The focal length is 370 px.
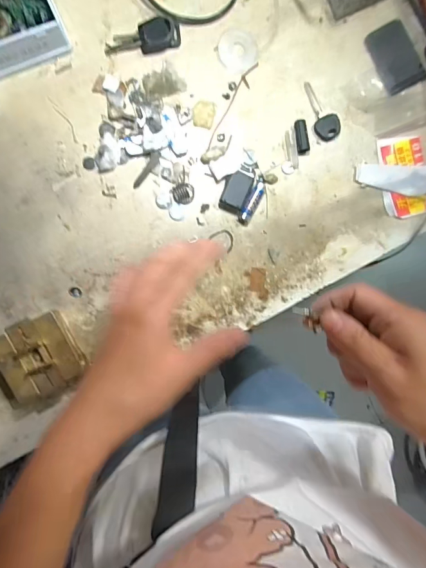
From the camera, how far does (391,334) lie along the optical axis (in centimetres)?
22.2

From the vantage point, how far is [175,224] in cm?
45.2

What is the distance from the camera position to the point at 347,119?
0.47 metres

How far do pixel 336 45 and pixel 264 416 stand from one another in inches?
18.12

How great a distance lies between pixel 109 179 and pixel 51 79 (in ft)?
0.43

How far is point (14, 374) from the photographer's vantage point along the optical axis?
0.41 m

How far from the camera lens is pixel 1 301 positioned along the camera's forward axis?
43.8 cm

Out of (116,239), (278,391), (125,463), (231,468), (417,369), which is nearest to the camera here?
(417,369)

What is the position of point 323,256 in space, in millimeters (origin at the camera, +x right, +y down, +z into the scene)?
(141, -35, 473)

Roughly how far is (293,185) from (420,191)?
0.554 feet

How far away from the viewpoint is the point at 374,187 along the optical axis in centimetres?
47.7

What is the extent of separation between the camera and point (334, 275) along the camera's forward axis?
474mm

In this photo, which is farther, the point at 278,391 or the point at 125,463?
the point at 278,391

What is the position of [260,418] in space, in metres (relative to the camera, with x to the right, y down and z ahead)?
(0.051, 0.144, 0.395)

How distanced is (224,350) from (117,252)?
0.26 m

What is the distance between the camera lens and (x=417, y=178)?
0.48 m

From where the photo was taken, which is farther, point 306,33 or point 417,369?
point 306,33

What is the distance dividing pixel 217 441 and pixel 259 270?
20.9cm

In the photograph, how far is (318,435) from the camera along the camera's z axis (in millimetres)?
378

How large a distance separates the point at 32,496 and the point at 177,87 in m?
0.43

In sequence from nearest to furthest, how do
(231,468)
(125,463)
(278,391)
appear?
(231,468)
(125,463)
(278,391)

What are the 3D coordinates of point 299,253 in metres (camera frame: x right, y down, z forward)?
(0.110, -0.039, 0.470)
